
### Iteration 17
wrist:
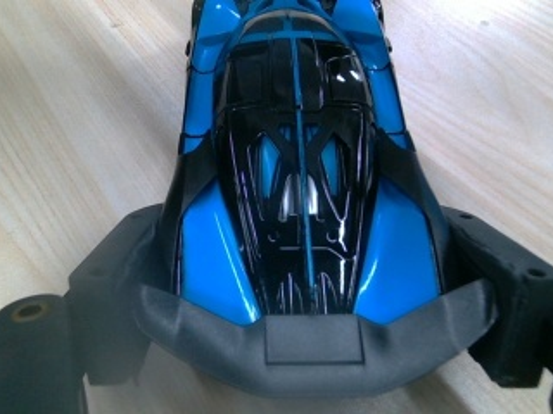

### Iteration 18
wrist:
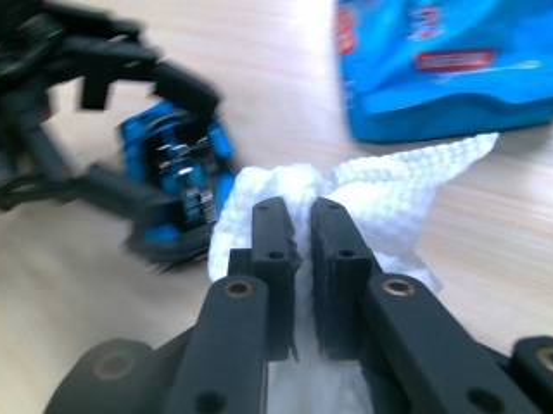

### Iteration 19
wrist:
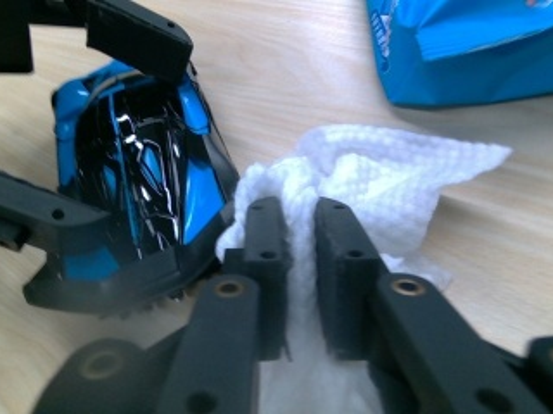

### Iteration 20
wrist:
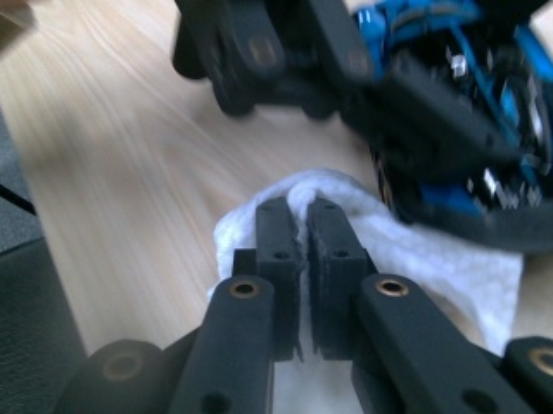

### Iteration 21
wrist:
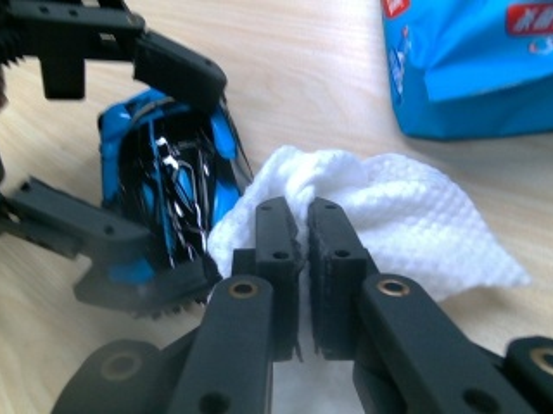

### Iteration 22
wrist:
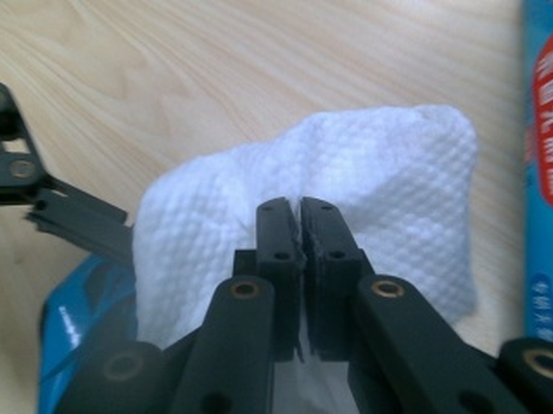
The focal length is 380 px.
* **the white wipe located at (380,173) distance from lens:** 9 cm
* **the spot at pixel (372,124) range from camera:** 10 cm
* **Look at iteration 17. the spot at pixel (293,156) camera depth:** 9 cm
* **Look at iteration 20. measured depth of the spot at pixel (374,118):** 9 cm
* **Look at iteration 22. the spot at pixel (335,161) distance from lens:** 10 cm
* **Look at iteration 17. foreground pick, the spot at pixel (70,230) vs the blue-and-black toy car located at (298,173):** The blue-and-black toy car located at (298,173)
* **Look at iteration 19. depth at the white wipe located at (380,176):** 10 cm
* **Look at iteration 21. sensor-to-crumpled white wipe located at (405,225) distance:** 10 cm
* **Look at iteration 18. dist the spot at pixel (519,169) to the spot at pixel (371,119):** 8 cm
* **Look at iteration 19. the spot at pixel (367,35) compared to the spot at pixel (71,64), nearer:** The spot at pixel (367,35)
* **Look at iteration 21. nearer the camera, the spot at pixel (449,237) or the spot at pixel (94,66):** The spot at pixel (449,237)
